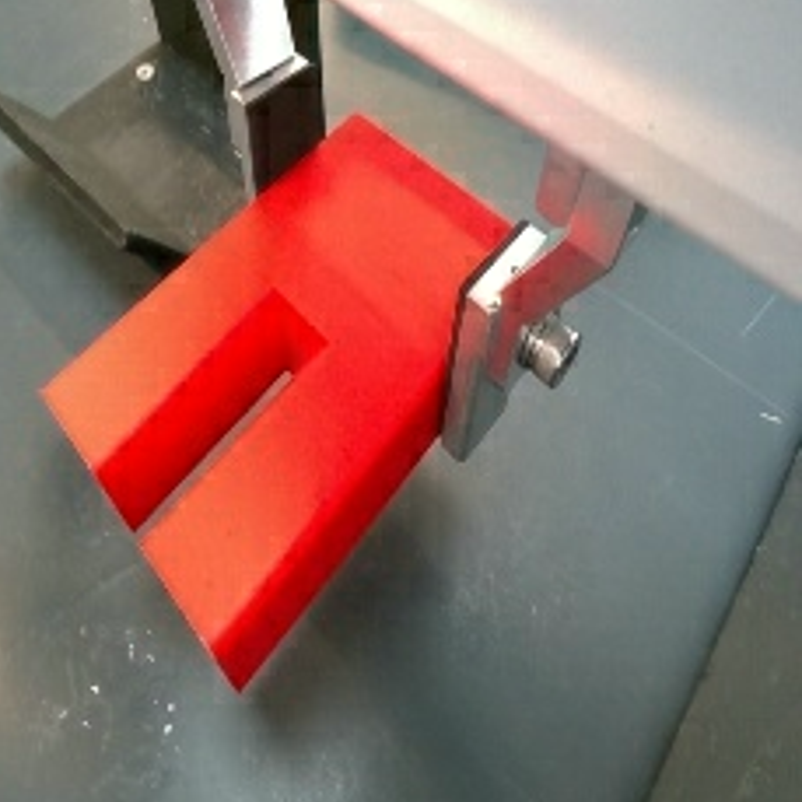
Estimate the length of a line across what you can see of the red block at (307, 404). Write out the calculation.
Real size ≈ 7.0 cm
Edge pixels: (160, 288), (402, 478)
Apparent size = √((402 - 160)² + (478 - 288)²) = 308 px
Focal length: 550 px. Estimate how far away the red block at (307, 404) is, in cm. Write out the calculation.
Depth = focal length × real size / apparent size = 550 × 7.0 / 308 = 12.5 cm
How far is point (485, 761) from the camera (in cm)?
15.1
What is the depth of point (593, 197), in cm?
9.2
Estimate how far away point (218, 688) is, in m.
0.163
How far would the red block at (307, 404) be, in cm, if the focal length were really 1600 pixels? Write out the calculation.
Depth = focal length × real size / apparent size = 1600 × 7.0 / 308 = 36.4 cm
